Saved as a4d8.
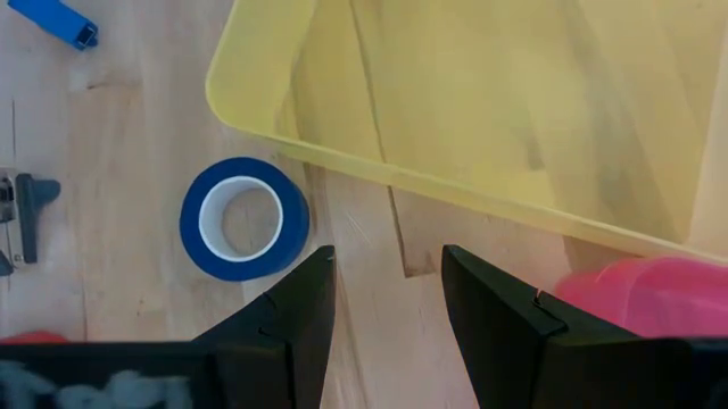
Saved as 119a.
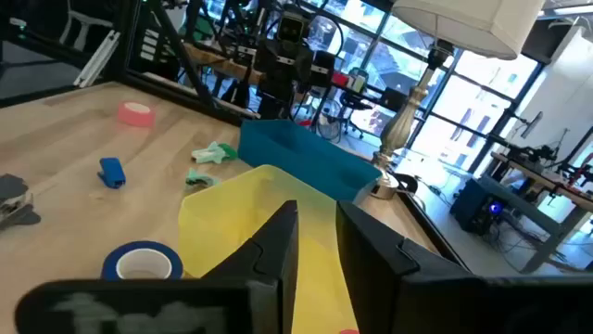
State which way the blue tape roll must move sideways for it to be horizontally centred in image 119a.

right

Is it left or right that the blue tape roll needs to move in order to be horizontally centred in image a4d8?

right

